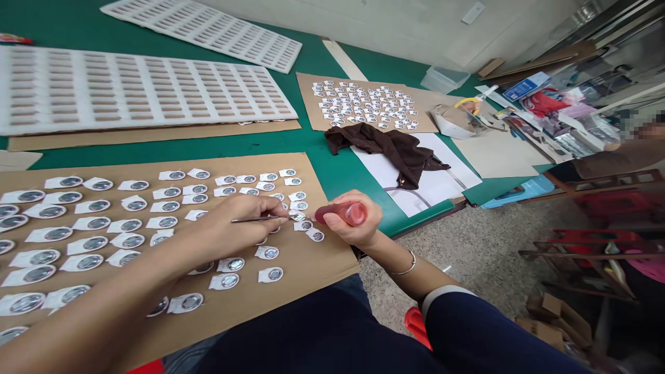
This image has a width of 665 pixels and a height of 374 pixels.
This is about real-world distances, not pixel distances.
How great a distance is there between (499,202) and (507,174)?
1579mm

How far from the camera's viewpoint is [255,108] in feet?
1.19

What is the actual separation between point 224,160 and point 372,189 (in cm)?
30.0

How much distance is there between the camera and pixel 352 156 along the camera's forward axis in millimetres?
398

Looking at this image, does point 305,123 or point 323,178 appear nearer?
point 323,178

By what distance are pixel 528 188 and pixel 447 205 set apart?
70.63 inches

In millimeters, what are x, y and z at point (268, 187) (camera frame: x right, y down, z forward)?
(-128, 6, 290)

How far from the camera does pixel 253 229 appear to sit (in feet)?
0.52

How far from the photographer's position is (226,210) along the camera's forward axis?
0.494 ft

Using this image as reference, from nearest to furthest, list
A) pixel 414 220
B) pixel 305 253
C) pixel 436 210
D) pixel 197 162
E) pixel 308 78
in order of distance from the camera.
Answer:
1. pixel 305 253
2. pixel 197 162
3. pixel 414 220
4. pixel 436 210
5. pixel 308 78

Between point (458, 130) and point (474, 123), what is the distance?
0.17 meters

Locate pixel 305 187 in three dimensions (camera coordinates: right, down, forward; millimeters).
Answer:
(-66, 7, 311)

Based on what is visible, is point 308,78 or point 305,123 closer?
point 305,123

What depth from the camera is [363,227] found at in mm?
204

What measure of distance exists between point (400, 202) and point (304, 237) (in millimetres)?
227

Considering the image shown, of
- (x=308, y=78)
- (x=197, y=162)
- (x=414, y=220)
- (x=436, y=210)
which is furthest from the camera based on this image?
(x=308, y=78)

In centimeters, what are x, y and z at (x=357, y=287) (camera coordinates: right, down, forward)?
(4.5, 33.5, 39.6)

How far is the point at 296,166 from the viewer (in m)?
0.33

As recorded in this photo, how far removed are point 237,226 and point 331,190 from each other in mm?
197

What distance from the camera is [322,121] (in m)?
0.42

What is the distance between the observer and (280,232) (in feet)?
0.83

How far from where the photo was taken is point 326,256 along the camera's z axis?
0.817ft

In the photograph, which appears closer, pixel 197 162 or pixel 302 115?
pixel 197 162
